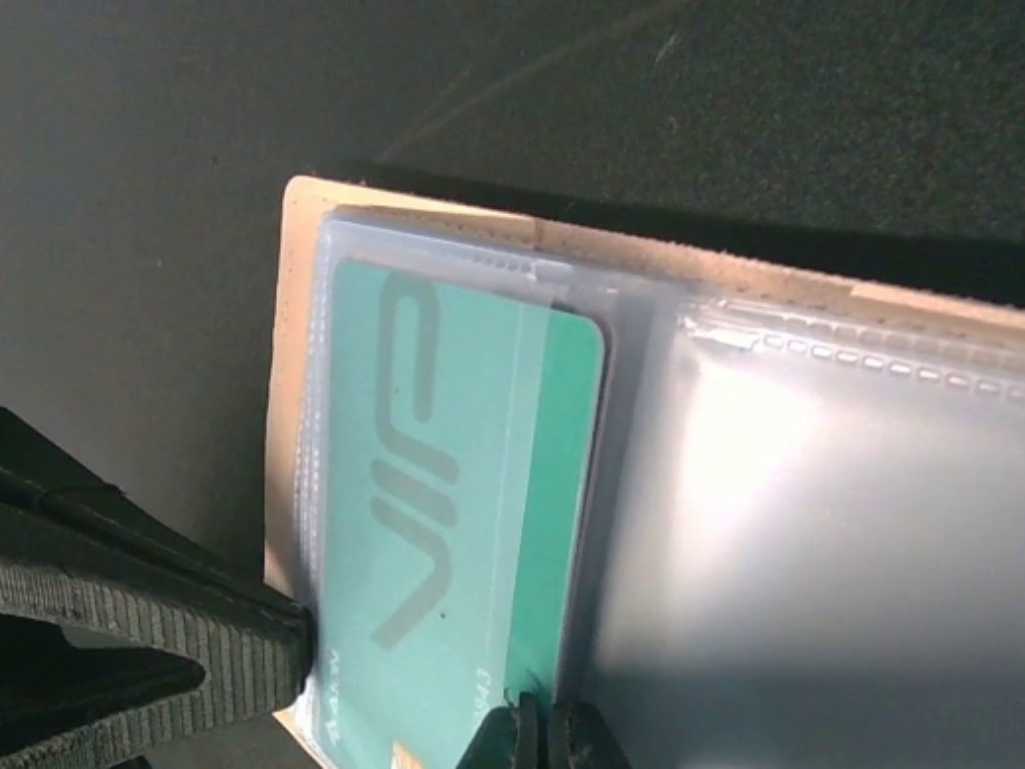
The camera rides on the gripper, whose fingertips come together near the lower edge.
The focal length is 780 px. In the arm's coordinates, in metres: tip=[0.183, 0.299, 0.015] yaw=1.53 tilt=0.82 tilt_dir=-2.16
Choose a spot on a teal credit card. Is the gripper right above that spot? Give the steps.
Teal credit card: pixel (461, 390)
Going straight down, the gripper lands at: (543, 746)
Error right in the picture ≈ -0.014 m
Error up in the picture ≈ 0.043 m
Picture right, in the arm's axes = (cos(yaw), sin(yaw)) = (cos(1.53), sin(1.53)) = (0.041, 0.999)
Picture up, in the arm's axes = (-sin(yaw), cos(yaw)) = (-0.999, 0.041)
Move = error right × picture right + error up × picture up = -0.014 × (0.041, 0.999) + 0.043 × (-0.999, 0.041) = (-0.044, -0.012) m
Goal = tip + move = (0.183, 0.299) + (-0.044, -0.012) = (0.139, 0.287) m
Length of the move = √((-0.044)² + (-0.012)²) = 0.046 m
Lined up (within 0.02 m)? 0.046 ≥ 0.02, so no
